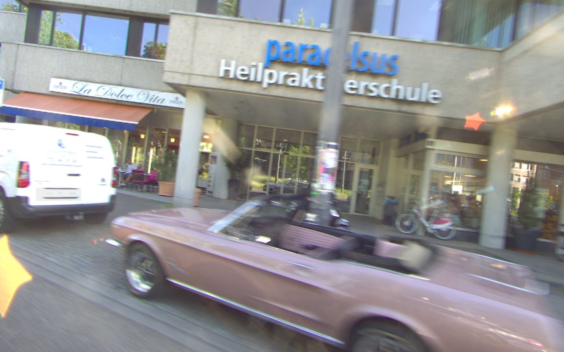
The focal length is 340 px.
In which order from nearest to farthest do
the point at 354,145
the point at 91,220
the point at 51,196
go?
the point at 51,196, the point at 91,220, the point at 354,145

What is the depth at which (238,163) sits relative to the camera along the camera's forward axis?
583 inches

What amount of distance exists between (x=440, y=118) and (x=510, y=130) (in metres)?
2.08

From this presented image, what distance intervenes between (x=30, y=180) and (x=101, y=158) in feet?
4.23

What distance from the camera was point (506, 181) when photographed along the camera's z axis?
9.64 m

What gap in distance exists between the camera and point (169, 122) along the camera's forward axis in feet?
52.4

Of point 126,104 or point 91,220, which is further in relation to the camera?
point 126,104

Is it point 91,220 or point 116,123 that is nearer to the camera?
point 91,220

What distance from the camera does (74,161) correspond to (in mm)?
6169

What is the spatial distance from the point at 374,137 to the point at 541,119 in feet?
22.5

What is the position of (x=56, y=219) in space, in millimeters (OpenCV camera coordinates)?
(-4710, 882, 7170)

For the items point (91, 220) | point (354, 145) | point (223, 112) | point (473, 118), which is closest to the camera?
point (91, 220)

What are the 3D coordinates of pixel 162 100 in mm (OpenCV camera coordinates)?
(-5099, -3093, 14597)

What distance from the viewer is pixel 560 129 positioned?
349 inches

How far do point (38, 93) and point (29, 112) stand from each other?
5.95ft

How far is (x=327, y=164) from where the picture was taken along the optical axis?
272 inches

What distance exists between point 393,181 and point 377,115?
4922 mm

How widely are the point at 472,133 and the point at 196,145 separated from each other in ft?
28.5

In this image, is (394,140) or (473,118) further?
(394,140)

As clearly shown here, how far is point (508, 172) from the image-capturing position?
963 centimetres

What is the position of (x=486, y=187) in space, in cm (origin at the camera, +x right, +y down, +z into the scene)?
(655, 35, 1049)

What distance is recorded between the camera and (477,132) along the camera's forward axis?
10.5 m

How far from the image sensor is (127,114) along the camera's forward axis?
14315 mm
